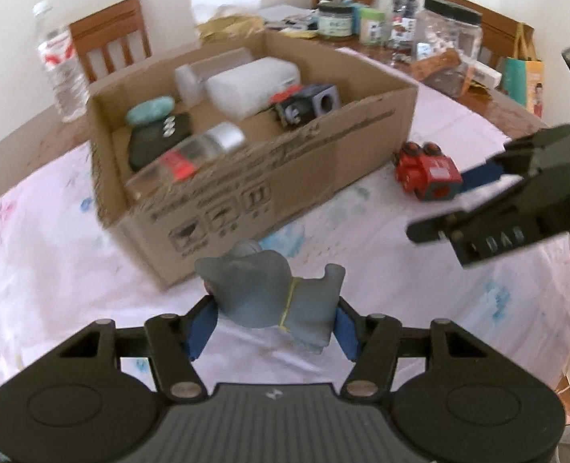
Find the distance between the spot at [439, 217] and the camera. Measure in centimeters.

17.0 centimeters

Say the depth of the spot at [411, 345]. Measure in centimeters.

8.7 centimeters

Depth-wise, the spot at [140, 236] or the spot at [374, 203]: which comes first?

The spot at [140, 236]

